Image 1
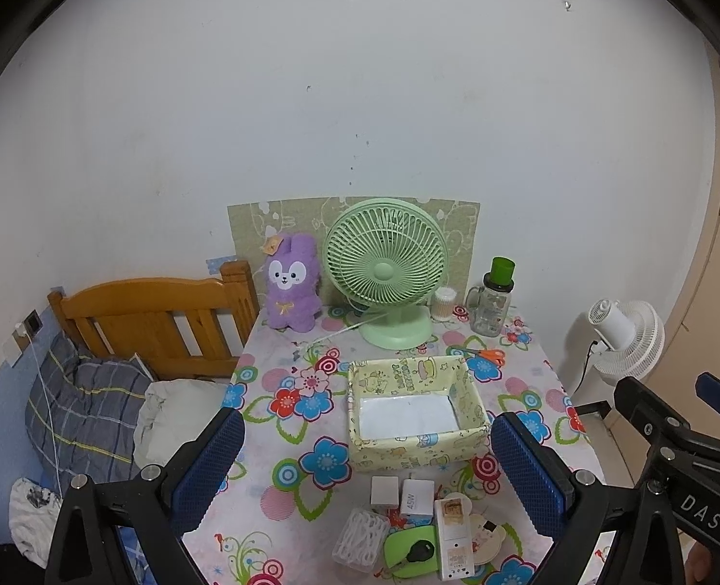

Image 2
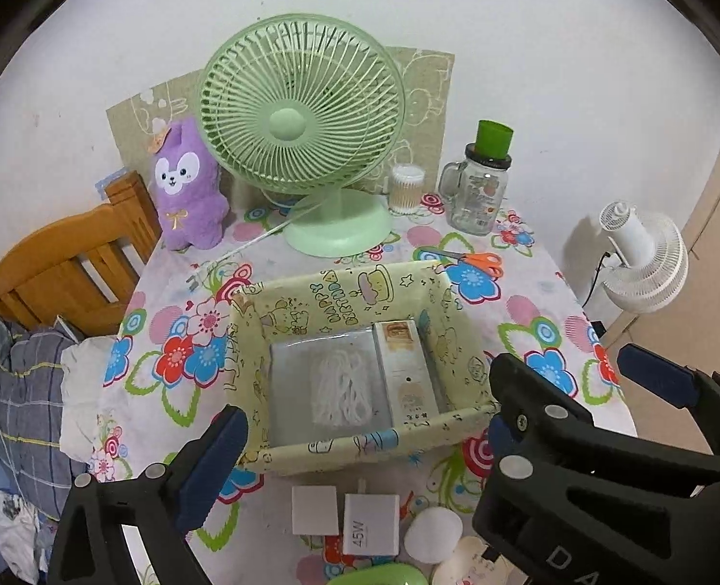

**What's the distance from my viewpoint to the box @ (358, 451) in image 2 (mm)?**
roughly 166 mm

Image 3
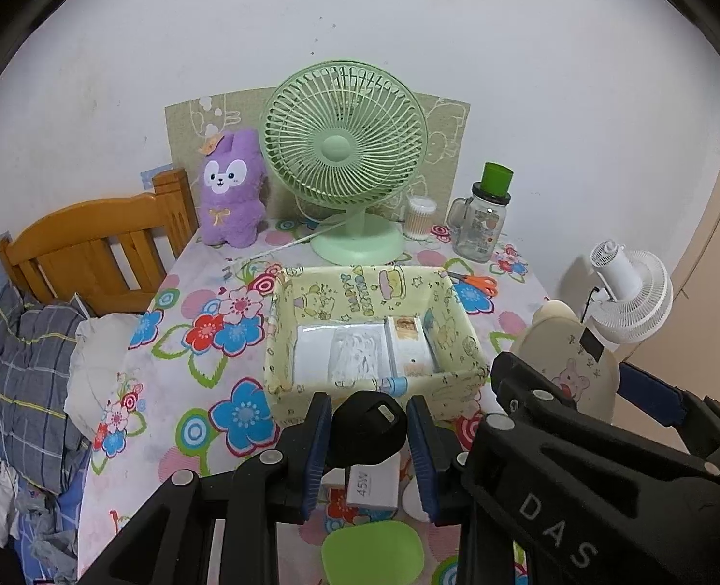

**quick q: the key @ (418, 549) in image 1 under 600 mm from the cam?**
yep

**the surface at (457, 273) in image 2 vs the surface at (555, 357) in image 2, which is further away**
the surface at (457, 273) in image 2

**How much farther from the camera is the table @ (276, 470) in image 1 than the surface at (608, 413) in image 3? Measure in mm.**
291 mm

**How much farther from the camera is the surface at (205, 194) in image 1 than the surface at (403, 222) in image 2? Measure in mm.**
139 mm

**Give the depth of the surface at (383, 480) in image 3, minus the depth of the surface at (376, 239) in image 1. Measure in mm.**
-238 mm

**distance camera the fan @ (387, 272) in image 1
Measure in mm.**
roughly 491 mm

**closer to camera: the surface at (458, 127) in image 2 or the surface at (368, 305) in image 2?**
the surface at (368, 305) in image 2

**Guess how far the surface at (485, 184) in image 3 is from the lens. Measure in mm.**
roughly 456 mm

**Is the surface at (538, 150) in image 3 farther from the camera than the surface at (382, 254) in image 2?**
yep

